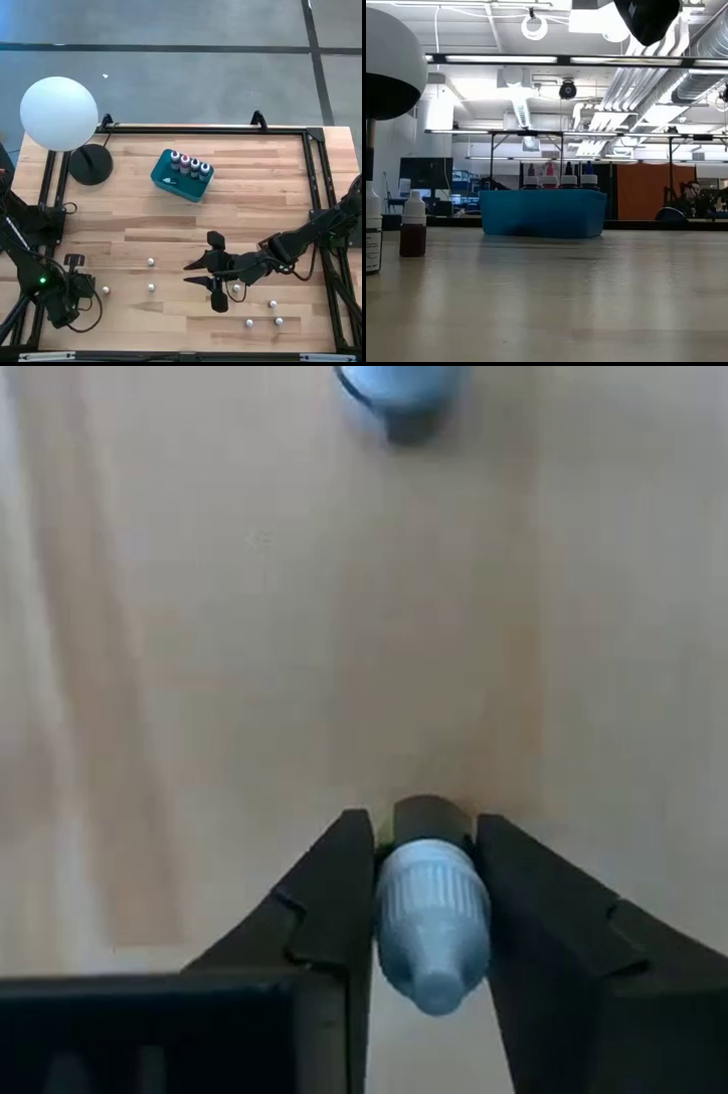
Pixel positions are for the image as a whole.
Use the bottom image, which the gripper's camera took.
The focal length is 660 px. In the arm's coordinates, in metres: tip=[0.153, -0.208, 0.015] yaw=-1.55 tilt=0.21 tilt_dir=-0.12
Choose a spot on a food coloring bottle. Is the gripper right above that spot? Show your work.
Food coloring bottle: pixel (431, 917)
Where the gripper would land: (440, 851)
Gap right in the image ≈ -0.004 m
Gap up in the image ≈ 0.001 m
Image right, in the arm's axes = (cos(yaw), sin(yaw)) = (cos(-1.55), sin(-1.55)) = (0.021, -1.000)
Image up, in the arm's axes = (-sin(yaw), cos(yaw)) = (1.000, 0.021)
Move = gap right * image right + gap up * image up = -0.004 * (0.021, -1.000) + 0.001 * (1.000, 0.021) = (0.001, 0.004) m
New position = tip + move = (0.153, -0.208) + (0.001, 0.004) = (0.154, -0.204) m
Length of the move = sqrt(0.001^2 + 0.004^2) = 0.004 m
Lined up (within 0.02 m)? 0.004 < 0.02, so yes
